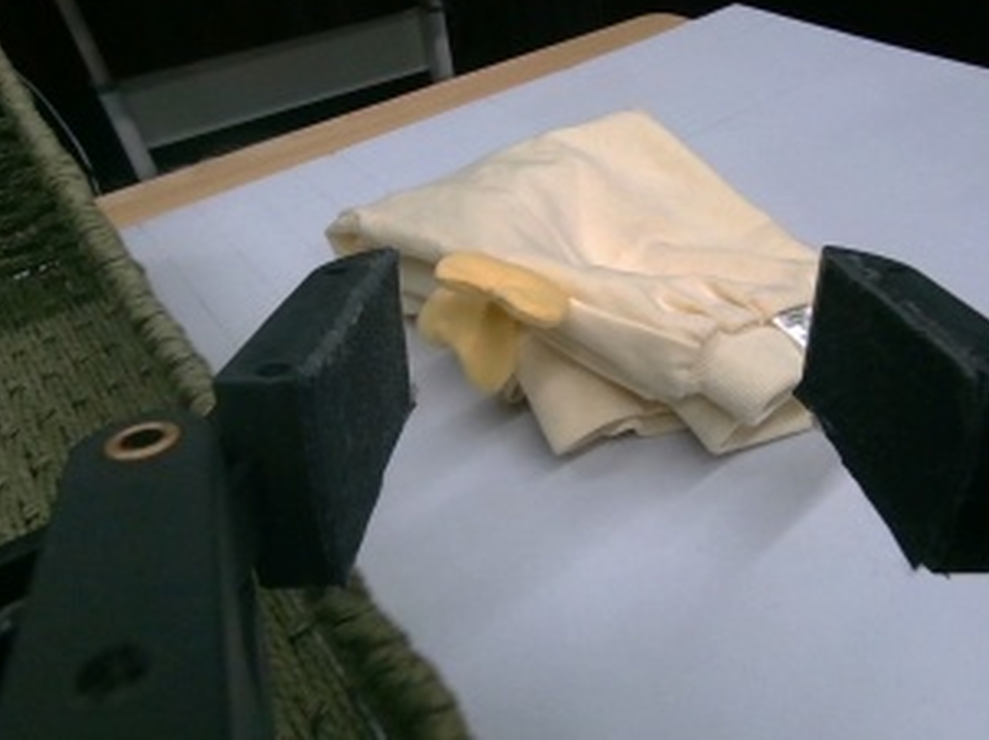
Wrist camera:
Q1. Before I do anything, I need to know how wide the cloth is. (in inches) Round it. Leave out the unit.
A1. 7

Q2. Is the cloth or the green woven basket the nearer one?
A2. cloth

